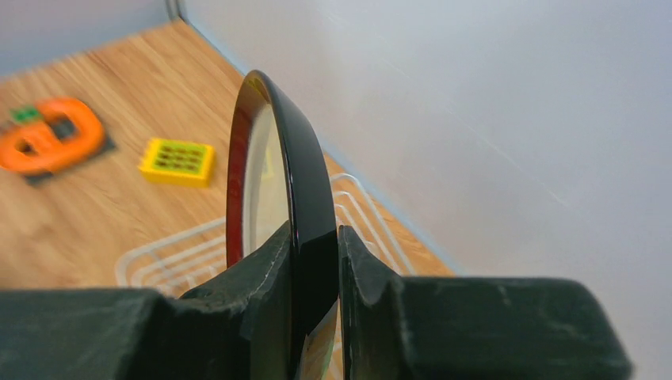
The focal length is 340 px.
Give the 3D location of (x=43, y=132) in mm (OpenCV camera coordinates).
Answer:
(-448, -86, 520)

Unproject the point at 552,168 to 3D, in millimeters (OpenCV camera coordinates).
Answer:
(229, -21, 351)

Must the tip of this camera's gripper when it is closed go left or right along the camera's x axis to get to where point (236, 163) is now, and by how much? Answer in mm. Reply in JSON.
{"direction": "left", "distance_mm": 71}

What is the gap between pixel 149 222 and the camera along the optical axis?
508 millimetres

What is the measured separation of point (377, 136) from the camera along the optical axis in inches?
20.50

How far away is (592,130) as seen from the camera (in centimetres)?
30.6

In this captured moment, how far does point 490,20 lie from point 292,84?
36.6 centimetres

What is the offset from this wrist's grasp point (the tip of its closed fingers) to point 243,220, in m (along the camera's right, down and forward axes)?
(-0.068, 0.009, 0.133)

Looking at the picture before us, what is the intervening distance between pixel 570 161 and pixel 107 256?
0.582 m

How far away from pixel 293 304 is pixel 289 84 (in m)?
0.557

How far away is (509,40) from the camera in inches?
12.40

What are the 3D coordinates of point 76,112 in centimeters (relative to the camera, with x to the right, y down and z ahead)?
(-41.9, -12.5, 55.1)

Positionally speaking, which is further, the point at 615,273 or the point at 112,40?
the point at 112,40

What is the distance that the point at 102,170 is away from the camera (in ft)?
1.763

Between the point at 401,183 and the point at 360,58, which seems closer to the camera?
the point at 360,58

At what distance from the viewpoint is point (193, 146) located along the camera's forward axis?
0.553m

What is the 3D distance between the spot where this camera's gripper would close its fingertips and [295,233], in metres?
0.037

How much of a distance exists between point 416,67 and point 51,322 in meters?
0.424

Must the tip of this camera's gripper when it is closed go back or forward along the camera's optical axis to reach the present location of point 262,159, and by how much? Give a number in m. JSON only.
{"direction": "forward", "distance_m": 0.100}

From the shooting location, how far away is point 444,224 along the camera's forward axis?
0.520 metres

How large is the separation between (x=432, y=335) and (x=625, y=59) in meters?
0.340

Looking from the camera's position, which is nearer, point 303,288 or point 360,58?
point 303,288

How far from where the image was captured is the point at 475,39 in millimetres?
337

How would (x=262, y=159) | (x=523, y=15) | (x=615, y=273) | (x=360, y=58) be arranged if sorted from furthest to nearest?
(x=360, y=58)
(x=615, y=273)
(x=523, y=15)
(x=262, y=159)

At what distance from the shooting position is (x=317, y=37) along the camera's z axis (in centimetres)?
49.7

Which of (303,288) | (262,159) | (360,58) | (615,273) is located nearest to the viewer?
(303,288)

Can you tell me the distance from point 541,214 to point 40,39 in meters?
0.864
